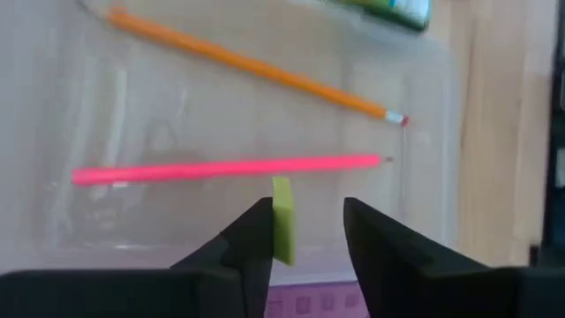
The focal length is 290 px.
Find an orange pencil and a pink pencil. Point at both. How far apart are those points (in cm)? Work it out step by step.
Orange pencil: at (256, 65), depth ~ 15.5 cm
Pink pencil: at (221, 168), depth ~ 14.6 cm
Gap across the image ~ 5.8 cm
Depth gap = 15.5 - 14.6 = 0.9 cm
Total distance = sqrt(gap across the image**2 + depth gap**2) = sqrt(5.8**2 + 0.9**2) = 5.9 cm
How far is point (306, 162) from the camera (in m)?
0.162
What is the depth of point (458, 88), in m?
0.221
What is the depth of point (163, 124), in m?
0.141
